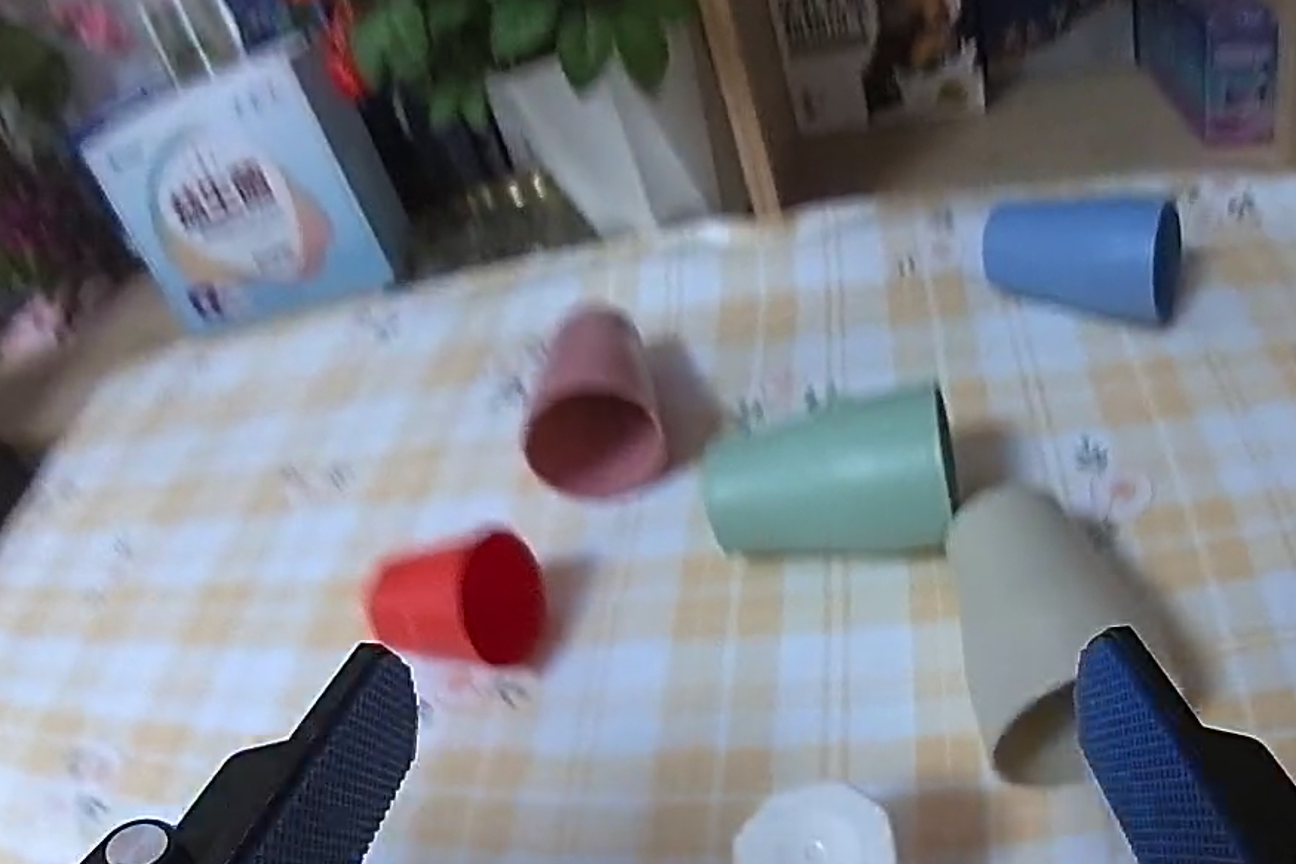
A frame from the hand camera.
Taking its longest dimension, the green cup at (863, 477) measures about 4 inches.
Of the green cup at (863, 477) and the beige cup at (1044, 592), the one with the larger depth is the green cup.
